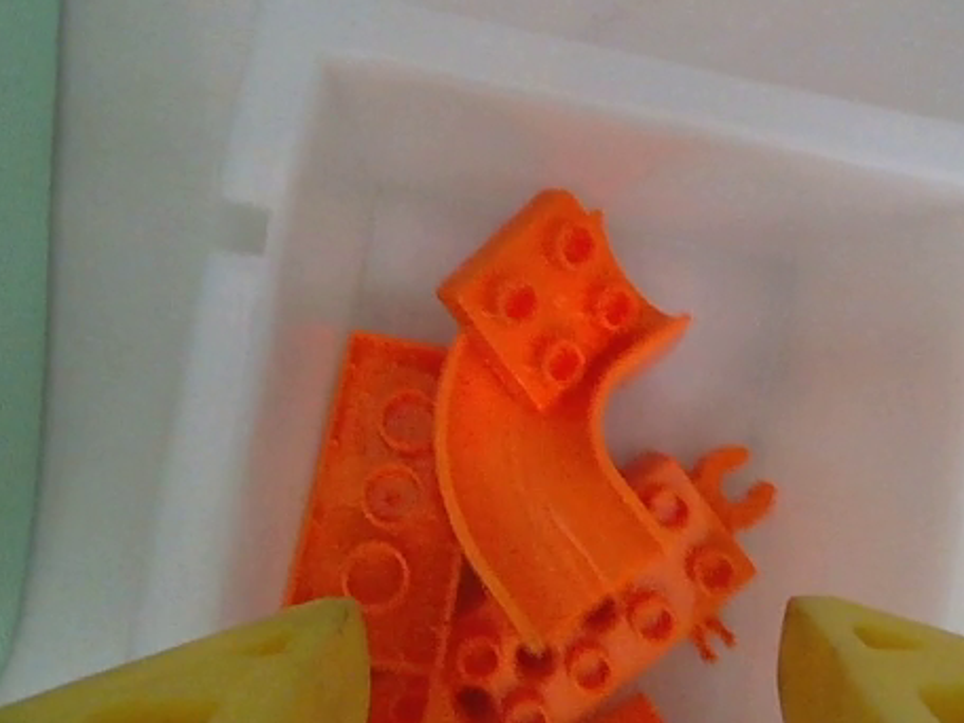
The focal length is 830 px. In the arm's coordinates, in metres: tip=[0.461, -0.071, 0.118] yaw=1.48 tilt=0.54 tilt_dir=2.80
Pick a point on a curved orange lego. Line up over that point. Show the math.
Curved orange lego: pixel (550, 525)
Where the gripper would land: (524, 548)
Error right in the picture ≈ 0.005 m
Error up in the picture ≈ 0.003 m
Picture right, in the arm's axes = (cos(yaw), sin(yaw)) = (cos(1.48), sin(1.48)) = (0.091, 0.996)
Picture up, in the arm's axes = (-sin(yaw), cos(yaw)) = (-0.996, 0.091)
Move = error right × picture right + error up × picture up = 0.005 × (0.091, 0.996) + 0.003 × (-0.996, 0.091) = (-0.003, 0.005) m
New position = tip + move = (0.461, -0.071) + (-0.003, 0.005) = (0.458, -0.066) m
Length of the move = √((-0.003)² + 0.005²) = 0.006 m
Already lined up (within 0.02 m)? 0.006 < 0.02, so yes
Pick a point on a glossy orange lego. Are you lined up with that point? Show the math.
Glossy orange lego: pixel (377, 540)
Where the gripper would land: (524, 548)
Error right in the picture ≈ -0.027 m
Error up in the picture ≈ 0.001 m
Picture right, in the arm's axes = (cos(yaw), sin(yaw)) = (cos(1.48), sin(1.48)) = (0.091, 0.996)
Picture up, in the arm's axes = (-sin(yaw), cos(yaw)) = (-0.996, 0.091)
Move = error right × picture right + error up × picture up = -0.027 × (0.091, 0.996) + 0.001 × (-0.996, 0.091) = (-0.003, -0.027) m
New position = tip + move = (0.461, -0.071) + (-0.003, -0.027) = (0.458, -0.098) m
Length of the move = √((-0.003)² + (-0.027)²) = 0.027 m
Lined up (within 0.02 m)? 0.027 ≥ 0.02, so no
